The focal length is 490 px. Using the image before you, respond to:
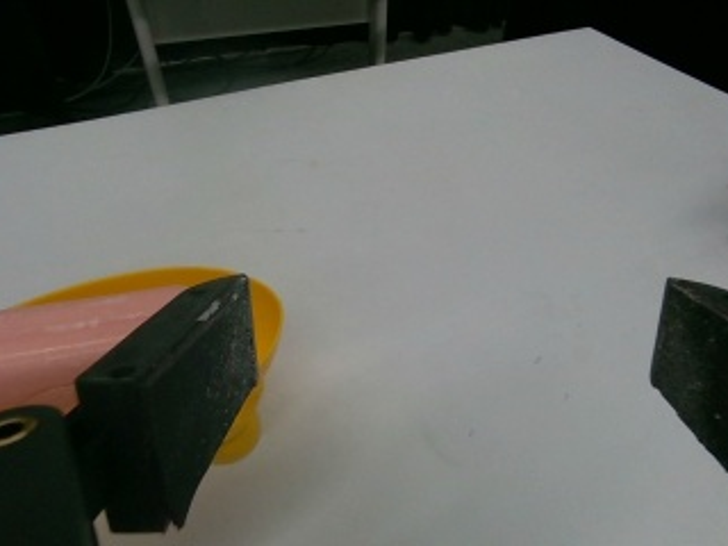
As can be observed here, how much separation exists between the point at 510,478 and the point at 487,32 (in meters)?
2.281

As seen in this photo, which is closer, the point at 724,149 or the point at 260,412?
the point at 260,412

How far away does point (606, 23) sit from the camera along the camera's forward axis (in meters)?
1.047

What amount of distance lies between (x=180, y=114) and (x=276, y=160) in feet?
0.308

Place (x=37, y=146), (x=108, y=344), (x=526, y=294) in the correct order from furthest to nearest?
1. (x=37, y=146)
2. (x=526, y=294)
3. (x=108, y=344)

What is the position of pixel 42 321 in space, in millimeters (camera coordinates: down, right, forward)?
(14, -92, 149)

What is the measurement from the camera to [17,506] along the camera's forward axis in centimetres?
5.1

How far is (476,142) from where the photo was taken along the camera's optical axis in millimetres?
374

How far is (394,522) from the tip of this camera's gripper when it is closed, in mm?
114

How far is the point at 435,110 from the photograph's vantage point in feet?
1.334

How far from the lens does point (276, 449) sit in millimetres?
204

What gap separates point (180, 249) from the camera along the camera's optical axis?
0.282m

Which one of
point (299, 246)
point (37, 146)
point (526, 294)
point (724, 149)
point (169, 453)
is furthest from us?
point (724, 149)

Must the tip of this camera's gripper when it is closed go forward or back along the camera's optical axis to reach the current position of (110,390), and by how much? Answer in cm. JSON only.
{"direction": "back", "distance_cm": 4.7}

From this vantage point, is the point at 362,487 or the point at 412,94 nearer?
the point at 362,487

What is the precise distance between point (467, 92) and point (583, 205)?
0.169 meters

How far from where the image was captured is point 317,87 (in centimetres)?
42.3

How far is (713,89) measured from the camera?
46.7 centimetres

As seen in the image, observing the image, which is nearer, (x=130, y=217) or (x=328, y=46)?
(x=130, y=217)

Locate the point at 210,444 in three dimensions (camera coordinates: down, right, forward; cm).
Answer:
(2.7, -2.4, 8.0)

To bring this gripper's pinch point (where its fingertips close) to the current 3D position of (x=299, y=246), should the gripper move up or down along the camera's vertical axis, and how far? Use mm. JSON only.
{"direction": "up", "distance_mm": 21}

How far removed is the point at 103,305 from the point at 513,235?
8.95 inches

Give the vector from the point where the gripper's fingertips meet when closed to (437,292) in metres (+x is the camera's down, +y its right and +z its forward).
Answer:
(0.004, 0.020, 0.154)

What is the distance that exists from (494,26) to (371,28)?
2.809 ft

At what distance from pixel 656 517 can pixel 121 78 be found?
5.714ft

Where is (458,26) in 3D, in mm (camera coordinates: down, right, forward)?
(-1053, 405, 2063)

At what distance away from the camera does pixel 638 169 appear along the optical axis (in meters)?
0.357
